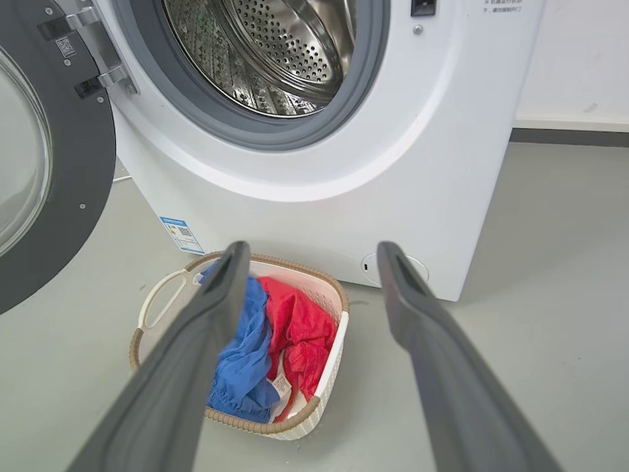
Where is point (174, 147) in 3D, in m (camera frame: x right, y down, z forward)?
(-0.233, -0.147, 0.527)

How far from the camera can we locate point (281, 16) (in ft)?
2.207

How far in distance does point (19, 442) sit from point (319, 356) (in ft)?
1.857

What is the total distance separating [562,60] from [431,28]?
681mm

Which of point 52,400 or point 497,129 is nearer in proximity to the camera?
point 497,129

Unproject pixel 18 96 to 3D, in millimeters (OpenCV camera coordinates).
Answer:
(-347, -163, 354)

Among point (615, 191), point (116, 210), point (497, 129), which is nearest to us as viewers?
point (497, 129)

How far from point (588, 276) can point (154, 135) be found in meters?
0.819

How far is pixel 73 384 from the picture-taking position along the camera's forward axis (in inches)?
23.58

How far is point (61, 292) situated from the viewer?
77.9cm

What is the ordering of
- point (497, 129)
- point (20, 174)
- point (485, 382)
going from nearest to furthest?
point (485, 382) < point (497, 129) < point (20, 174)

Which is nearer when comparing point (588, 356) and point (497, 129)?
point (497, 129)

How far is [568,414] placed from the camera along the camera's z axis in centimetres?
46.3

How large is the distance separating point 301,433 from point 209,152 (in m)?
0.445

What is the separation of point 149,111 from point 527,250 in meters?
0.752

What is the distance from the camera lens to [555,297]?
0.588 metres

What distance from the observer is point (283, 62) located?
742mm

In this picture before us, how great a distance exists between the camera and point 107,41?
42.3 centimetres

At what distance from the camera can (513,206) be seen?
0.756 m

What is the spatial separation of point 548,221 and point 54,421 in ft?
3.490

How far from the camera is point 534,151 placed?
0.879 metres

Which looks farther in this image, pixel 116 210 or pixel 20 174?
pixel 116 210

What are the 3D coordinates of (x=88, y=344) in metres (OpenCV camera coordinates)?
(-0.475, 0.227, 0.656)
